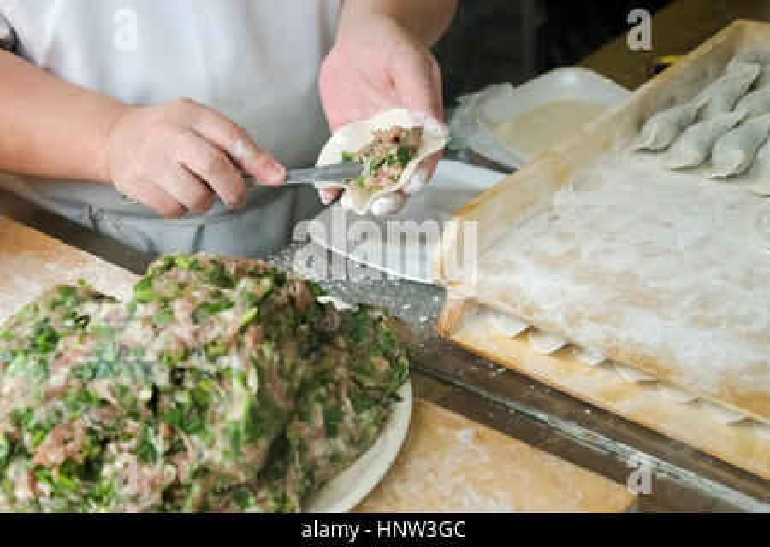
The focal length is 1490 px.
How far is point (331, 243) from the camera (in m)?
1.065
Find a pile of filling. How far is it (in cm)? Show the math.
Location: (385, 156)
Opposite edges: (356, 183), (420, 127)
Size in the image = sqrt((420 - 356)^2 + (183 - 127)^2) = 85 px
Physical size: about 5.8 cm
Depth = focal length * physical size / size in the image = 1490 * 5.8 / 85 = 101.7 cm
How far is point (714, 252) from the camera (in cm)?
99.3
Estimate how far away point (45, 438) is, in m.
0.799
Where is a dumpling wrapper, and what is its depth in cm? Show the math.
Location: (361, 139)
Opposite edges: (315, 183), (445, 139)
Size in the image = sqrt((445 - 315)^2 + (183 - 139)^2) = 137 px
Physical size: about 9.9 cm
Depth = focal length * physical size / size in the image = 1490 * 9.9 / 137 = 107.7 cm
